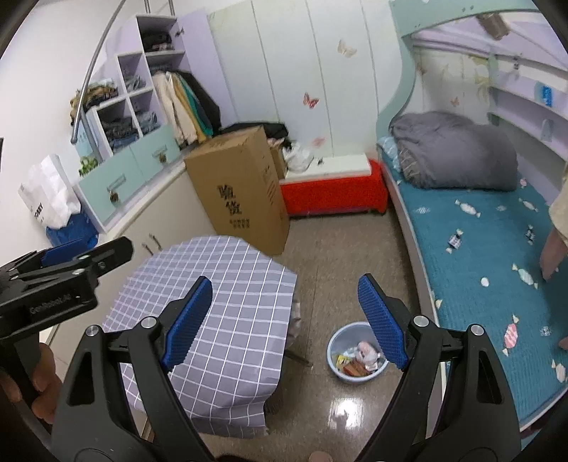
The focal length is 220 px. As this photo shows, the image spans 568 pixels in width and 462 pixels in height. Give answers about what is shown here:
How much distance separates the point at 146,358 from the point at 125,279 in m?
1.005

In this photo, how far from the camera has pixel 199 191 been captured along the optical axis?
1.318 meters

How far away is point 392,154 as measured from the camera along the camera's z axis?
1402 mm

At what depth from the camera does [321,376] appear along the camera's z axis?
82.5 cm

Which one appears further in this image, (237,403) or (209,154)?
(209,154)

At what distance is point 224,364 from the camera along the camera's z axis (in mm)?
344

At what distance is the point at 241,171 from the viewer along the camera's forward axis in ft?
3.872

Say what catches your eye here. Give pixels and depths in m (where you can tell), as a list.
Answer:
- bunk bed (490, 256)
- pale blue trash bin (357, 352): 0.822 m

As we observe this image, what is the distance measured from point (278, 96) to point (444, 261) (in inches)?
61.45

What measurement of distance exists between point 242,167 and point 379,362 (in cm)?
118.1

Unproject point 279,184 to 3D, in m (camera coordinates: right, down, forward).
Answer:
(-0.043, -0.244, 1.546)

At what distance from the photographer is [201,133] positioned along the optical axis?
4.306 feet

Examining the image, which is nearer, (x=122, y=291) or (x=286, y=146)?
(x=122, y=291)

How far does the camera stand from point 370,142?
163.0 centimetres

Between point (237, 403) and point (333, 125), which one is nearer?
point (237, 403)

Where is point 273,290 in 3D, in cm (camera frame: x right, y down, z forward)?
(-2.7, 16.0, 47.2)

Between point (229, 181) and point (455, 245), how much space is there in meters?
1.217

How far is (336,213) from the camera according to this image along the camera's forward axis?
1.779 metres
